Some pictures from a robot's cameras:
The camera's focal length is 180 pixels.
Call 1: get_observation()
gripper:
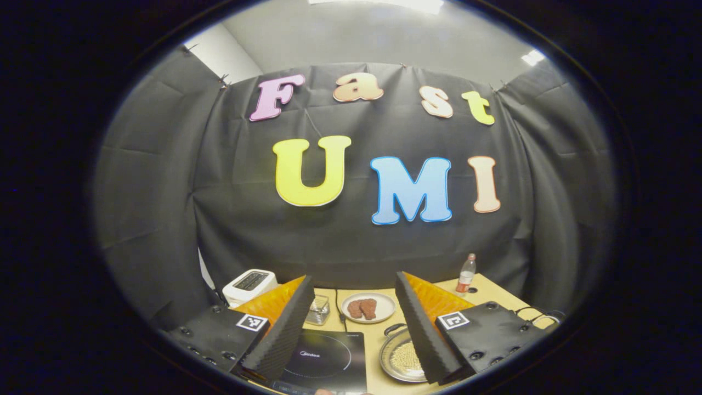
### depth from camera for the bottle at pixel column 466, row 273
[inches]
21.7 in

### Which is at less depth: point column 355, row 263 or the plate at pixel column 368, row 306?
the plate at pixel column 368, row 306

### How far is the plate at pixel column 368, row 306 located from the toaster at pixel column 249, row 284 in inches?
18.3 in

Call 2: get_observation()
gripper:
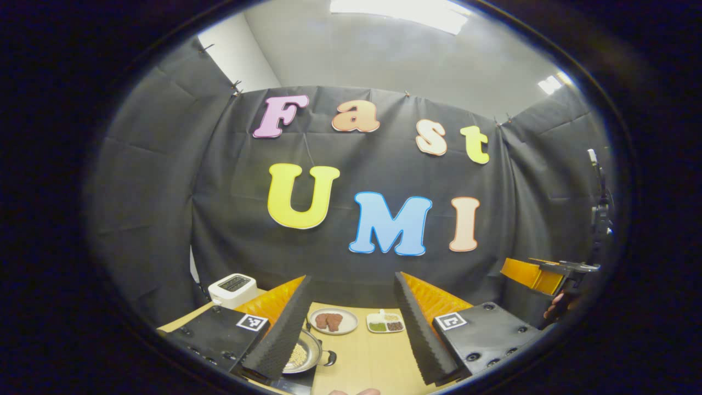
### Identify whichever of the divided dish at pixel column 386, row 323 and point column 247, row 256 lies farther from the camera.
point column 247, row 256

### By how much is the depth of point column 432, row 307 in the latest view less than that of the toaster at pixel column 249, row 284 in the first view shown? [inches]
15.6 in

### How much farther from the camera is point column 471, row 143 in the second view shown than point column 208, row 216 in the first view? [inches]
5.2 in

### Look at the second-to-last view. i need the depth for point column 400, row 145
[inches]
28.5 in

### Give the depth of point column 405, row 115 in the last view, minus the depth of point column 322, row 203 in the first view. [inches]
5.1 in

